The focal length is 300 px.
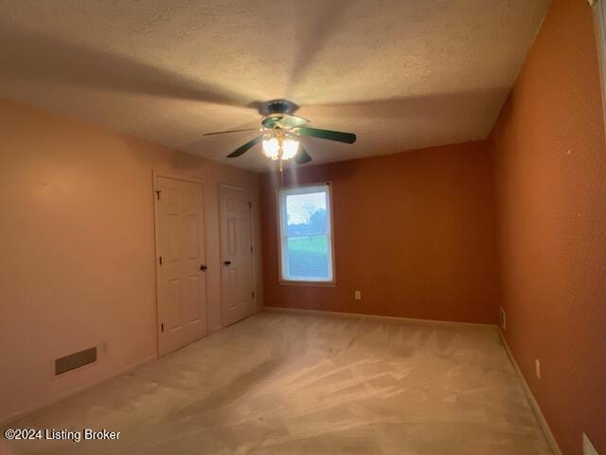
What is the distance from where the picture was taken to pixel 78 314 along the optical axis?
8.77ft

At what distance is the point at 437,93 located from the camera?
2.44 m

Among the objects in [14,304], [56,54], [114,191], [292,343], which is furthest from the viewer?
[292,343]

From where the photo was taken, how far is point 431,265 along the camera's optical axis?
4.11m

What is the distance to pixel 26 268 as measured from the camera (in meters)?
2.37

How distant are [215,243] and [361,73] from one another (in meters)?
2.97

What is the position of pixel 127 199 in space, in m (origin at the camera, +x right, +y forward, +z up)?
(-1.82, 3.14, 0.29)

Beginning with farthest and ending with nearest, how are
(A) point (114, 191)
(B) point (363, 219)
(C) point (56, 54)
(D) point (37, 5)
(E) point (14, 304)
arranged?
(B) point (363, 219)
(A) point (114, 191)
(E) point (14, 304)
(C) point (56, 54)
(D) point (37, 5)

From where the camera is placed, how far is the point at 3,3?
138 cm

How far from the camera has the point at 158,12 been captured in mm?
1489

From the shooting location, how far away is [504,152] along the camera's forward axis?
2.85 meters

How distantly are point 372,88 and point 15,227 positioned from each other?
293 cm

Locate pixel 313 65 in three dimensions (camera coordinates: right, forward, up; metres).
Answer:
(0.07, 1.98, 1.05)

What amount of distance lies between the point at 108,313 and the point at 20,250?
0.92 meters

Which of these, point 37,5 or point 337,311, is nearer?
point 37,5

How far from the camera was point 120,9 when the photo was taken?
1451 millimetres

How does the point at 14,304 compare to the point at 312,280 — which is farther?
the point at 312,280

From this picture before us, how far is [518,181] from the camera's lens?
2.37m

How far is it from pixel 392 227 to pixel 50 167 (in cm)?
387

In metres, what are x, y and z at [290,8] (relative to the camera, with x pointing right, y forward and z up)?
(-0.06, 1.47, 1.07)

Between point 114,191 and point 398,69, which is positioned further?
point 114,191

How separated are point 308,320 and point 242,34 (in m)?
3.78

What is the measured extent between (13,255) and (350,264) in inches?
147
